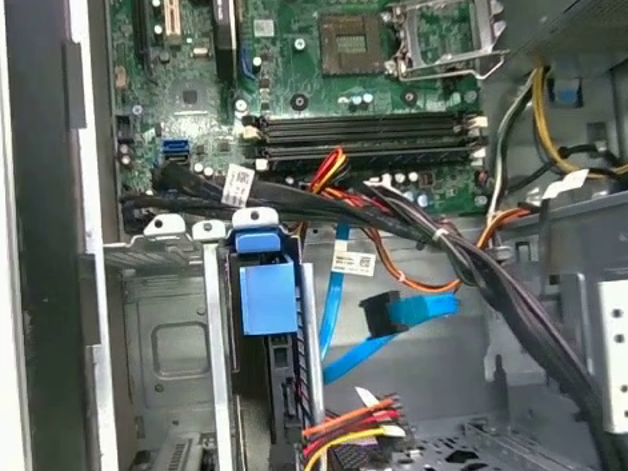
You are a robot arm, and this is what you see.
Euclidean distance the surface at <438, 175> to the surface at <50, 34> - 25.5 cm
the surface at <466, 171> camera distance - 36.8 cm
the surface at <472, 308>/the surface at <276, 200> farther from lens - the surface at <472, 308>
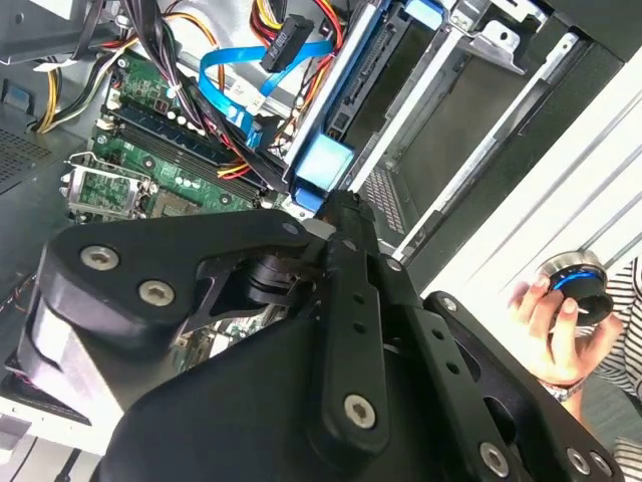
Euclidean distance the black plug at <287, 40> to the surface at <307, 55> - 8.1 cm
the black plug at <287, 40> camera distance - 15.6 cm
the surface at <577, 312>/the surface at <200, 110> farther from lens - the surface at <577, 312>
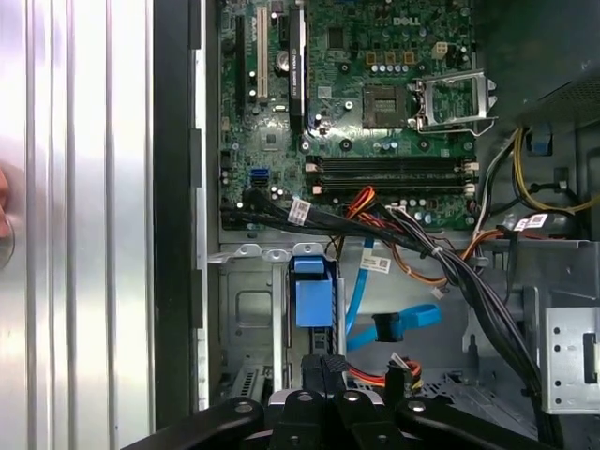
Euclidean distance the surface at <106, 261> to the linkage bars at <217, 416> - 31.4 cm
the linkage bars at <217, 416> camera distance - 10.3 cm
the surface at <66, 212>/the surface at <162, 355> farther from lens - the surface at <66, 212>
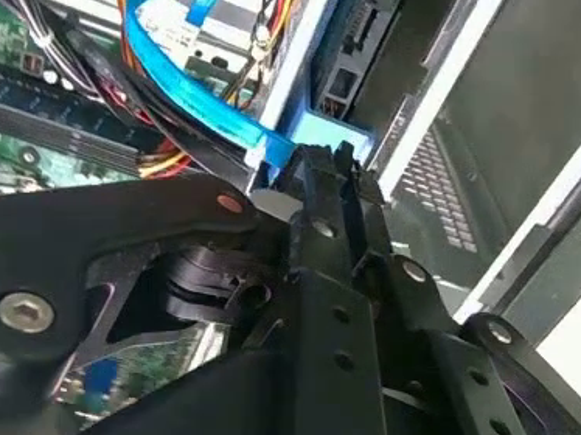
Euclidean distance the surface at <395, 75> to the surface at <519, 356> - 8.4 cm
the surface at <299, 294> camera distance - 9.2 cm
the surface at <204, 272>/the surface at <457, 58> farther from lens - the surface at <457, 58>
